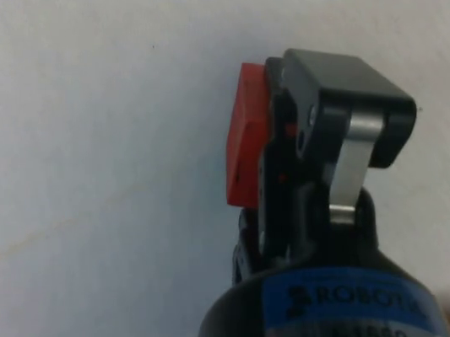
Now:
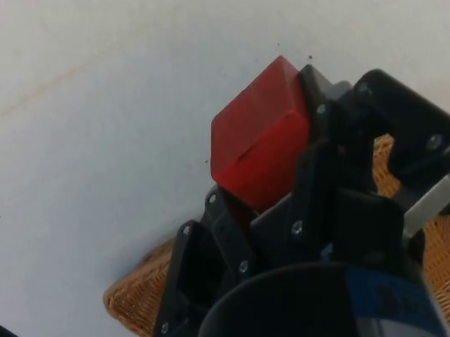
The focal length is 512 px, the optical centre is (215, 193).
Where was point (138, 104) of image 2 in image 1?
[123, 277]
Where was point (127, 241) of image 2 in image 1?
out of view
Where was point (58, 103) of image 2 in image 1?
[14, 274]
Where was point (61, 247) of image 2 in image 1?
out of view
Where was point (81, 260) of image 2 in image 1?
out of view
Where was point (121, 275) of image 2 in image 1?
out of view
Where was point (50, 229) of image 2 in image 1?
out of view
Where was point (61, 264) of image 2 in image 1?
out of view
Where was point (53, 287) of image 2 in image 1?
out of view
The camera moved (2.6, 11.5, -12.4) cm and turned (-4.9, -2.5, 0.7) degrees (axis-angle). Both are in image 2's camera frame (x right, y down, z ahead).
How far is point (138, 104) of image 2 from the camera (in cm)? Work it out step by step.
Match in image 1: (123, 277)
Lens distortion: small
With the camera's turn undone = (123, 277) rotated by (4.9, 2.5, -0.7) degrees = (147, 233)
Parallax in y = 233 − 104 = 129 px
Pixels from centre = 233 − 193 = 40 px
Depth = (focal length × move down − pixels from centre × move ahead) / parallax = (512 × 11.5 − 40 × (-12.4)) / 129 = (5888 − (-496)) / 129 = 6384 / 129 = 49.5 cm
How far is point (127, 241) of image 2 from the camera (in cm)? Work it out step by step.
Match in image 1: out of view, so can't triangulate
Estimated depth ≈ 61.2 cm
